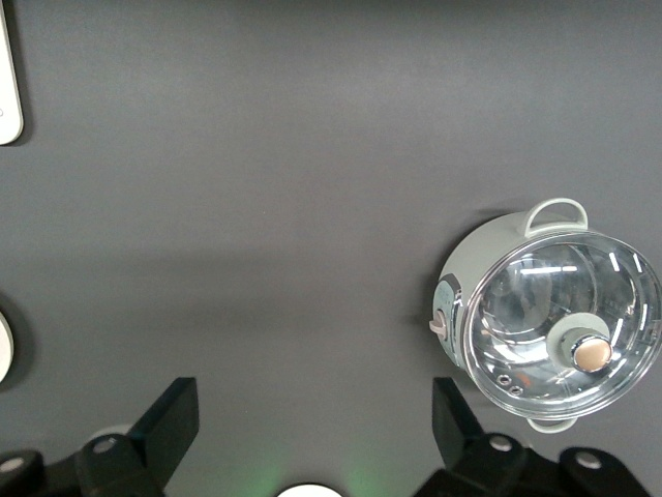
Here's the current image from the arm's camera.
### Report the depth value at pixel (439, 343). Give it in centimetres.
about 61.4 cm

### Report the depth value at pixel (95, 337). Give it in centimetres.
about 61.0 cm

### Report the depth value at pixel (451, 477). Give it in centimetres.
about 8.5 cm

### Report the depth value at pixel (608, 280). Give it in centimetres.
about 49.9 cm

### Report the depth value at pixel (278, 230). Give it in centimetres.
about 56.9 cm

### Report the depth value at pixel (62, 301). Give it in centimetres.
about 59.5 cm

